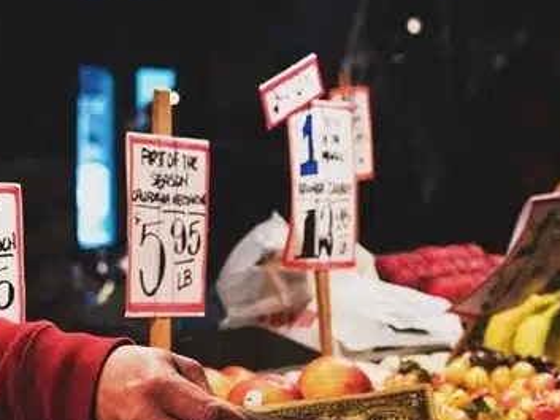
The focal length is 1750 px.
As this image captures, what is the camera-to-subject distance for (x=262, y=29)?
935 centimetres

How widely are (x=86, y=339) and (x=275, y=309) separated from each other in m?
2.56

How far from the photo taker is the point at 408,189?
8.04 metres

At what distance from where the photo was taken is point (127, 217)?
118 inches

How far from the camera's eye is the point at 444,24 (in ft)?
28.4

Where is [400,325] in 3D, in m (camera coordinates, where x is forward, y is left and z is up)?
(4.97, -0.33, -0.32)

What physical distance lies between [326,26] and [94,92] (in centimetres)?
141

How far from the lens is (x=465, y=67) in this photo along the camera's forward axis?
879 centimetres

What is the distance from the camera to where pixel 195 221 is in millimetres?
3178

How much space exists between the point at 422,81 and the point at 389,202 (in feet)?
3.20

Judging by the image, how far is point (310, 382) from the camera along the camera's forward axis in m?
3.42

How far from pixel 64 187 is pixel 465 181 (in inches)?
67.2

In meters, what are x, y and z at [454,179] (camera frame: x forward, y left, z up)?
(7.38, -0.71, 0.12)

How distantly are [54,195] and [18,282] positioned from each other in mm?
3675

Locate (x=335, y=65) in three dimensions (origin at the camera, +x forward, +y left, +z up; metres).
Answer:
(9.43, -0.29, 0.76)

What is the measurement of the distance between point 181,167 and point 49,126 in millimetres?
5384

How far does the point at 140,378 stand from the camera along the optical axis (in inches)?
85.8

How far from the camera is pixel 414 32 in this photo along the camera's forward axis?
850 cm
